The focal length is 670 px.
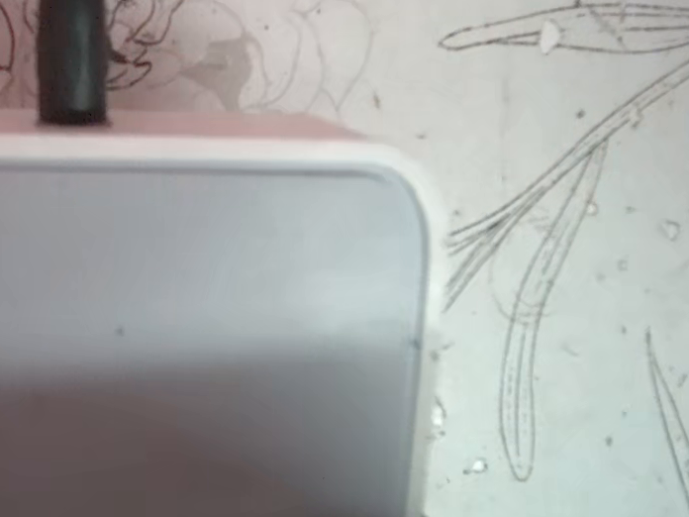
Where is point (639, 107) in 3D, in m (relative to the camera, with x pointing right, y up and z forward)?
(0.057, 0.031, 0.165)

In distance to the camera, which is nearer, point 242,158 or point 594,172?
point 242,158

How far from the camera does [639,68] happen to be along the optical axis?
16.4 centimetres

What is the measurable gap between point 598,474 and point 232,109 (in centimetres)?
10.5

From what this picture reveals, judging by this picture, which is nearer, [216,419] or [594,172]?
[216,419]

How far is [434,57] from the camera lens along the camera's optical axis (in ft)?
0.463

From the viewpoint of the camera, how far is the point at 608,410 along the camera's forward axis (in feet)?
0.555

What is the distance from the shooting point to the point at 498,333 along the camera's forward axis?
0.155m

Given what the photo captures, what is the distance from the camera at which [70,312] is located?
0.204ft

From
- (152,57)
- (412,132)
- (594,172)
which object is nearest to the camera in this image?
(152,57)

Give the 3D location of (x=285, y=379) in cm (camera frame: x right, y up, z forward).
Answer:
(-0.7, -1.2, 7.3)

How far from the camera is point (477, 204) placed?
0.149 meters

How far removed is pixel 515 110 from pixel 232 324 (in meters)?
0.099

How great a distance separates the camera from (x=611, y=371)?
16.8cm

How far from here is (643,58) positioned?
0.164m

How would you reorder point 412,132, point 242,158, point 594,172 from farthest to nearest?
1. point 594,172
2. point 412,132
3. point 242,158

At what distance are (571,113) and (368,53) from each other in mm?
46

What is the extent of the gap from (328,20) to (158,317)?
81 millimetres

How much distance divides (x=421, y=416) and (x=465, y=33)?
8.6cm

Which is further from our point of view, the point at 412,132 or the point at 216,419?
the point at 412,132

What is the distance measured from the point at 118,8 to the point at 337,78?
44 millimetres

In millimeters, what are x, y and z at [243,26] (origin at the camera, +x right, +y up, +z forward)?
(-18, 40, 121)

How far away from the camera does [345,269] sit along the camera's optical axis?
73 mm
